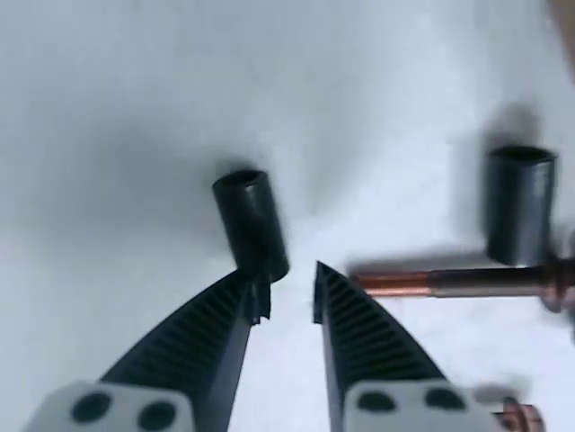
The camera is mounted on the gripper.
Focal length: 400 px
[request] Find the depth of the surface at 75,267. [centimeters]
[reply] 15 centimeters
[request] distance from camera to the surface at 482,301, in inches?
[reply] 6 inches
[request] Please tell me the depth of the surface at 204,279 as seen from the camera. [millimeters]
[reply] 147 millimeters
